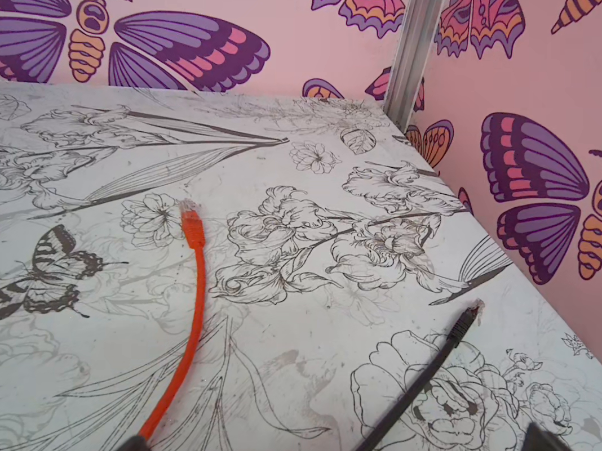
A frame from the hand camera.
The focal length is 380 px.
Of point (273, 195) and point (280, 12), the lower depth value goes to point (273, 195).
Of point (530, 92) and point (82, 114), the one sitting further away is point (82, 114).
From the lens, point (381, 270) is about 30 cm away.
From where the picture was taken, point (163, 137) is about 41 cm away.
